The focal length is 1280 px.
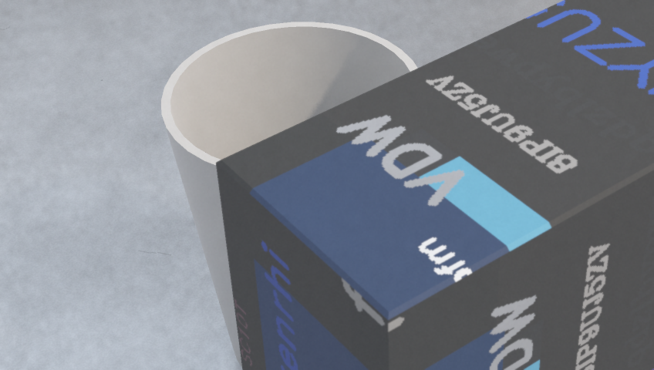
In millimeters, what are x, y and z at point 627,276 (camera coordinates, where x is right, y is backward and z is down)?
(58, -249, 18)

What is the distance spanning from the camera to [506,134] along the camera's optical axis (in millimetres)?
243

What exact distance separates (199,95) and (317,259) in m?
0.219

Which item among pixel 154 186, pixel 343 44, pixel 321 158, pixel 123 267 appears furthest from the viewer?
pixel 154 186

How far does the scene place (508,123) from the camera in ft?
0.807

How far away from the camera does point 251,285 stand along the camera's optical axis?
25.4 centimetres

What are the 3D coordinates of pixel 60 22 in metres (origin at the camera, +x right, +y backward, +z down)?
(-0.137, -0.658, -0.083)

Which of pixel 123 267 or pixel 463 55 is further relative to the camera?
pixel 123 267

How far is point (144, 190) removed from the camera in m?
0.550

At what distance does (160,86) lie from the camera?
2.001 ft

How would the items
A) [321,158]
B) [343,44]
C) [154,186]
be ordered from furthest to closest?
[154,186] > [343,44] > [321,158]

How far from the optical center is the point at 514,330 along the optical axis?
0.234 meters

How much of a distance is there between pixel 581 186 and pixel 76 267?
321 mm

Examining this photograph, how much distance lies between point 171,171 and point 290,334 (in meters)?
0.321

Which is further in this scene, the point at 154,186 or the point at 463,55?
the point at 154,186

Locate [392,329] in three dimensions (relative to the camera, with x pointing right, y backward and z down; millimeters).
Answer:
(11, -210, 24)

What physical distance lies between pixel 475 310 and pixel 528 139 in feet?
0.125

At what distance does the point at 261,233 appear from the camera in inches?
9.37

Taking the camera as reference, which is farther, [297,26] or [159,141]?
[159,141]

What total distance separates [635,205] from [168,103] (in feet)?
0.668

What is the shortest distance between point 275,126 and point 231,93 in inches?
0.93

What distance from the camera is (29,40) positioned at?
64.7 cm

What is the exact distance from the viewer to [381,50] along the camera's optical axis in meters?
0.429
